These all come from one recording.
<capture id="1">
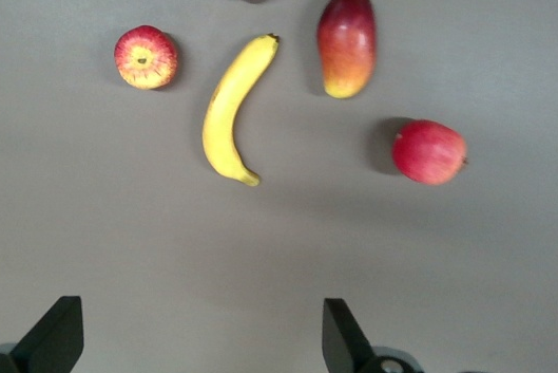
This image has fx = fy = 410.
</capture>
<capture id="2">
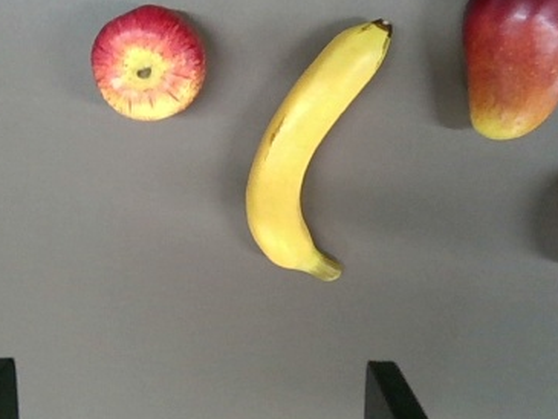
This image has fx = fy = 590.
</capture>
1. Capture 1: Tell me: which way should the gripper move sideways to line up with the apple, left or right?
Left
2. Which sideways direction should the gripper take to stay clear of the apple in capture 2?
Right
